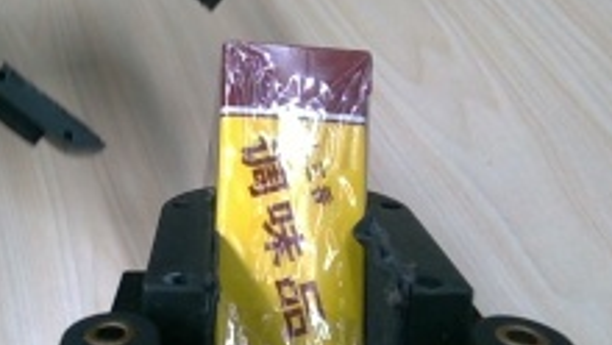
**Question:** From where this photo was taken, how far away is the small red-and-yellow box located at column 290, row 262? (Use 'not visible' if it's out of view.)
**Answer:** 4 inches

